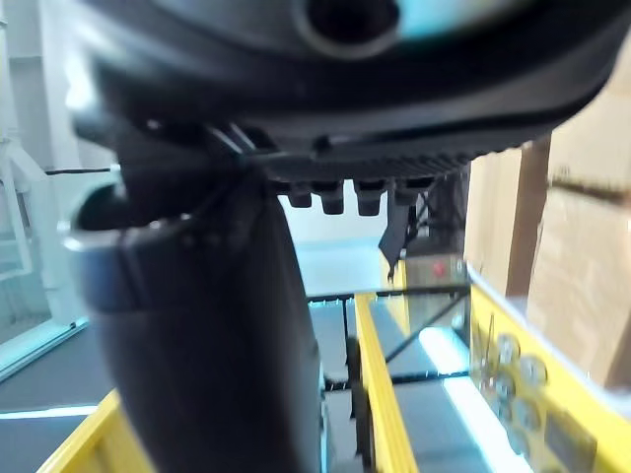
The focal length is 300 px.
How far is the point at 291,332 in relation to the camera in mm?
68

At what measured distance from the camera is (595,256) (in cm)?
31.5

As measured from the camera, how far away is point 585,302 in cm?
32.9

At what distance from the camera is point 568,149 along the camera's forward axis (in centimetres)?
34.4

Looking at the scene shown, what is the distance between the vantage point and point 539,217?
1.361 feet

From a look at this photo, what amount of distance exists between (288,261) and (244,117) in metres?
0.033

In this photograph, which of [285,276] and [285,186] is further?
[285,186]

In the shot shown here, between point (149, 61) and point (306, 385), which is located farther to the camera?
point (306, 385)

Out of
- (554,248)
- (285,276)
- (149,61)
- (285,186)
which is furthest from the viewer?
(554,248)

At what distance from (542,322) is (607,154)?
0.712 feet

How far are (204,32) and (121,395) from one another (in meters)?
0.062

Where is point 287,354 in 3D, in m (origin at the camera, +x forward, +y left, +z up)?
(0.065, 0.007, -0.025)

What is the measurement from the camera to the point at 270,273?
0.207 feet

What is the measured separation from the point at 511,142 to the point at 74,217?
0.080 m

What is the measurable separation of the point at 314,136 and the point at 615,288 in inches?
15.15

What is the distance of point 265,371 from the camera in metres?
0.059

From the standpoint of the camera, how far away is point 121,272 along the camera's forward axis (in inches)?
1.81

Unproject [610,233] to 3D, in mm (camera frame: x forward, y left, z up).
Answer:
(297, -290, 9)

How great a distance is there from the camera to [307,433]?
0.070 m

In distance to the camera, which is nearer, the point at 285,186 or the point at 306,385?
the point at 306,385

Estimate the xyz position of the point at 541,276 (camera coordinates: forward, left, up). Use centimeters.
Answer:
(39.1, -28.7, -4.5)

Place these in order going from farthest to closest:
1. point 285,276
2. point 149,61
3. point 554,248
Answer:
point 554,248 > point 285,276 > point 149,61
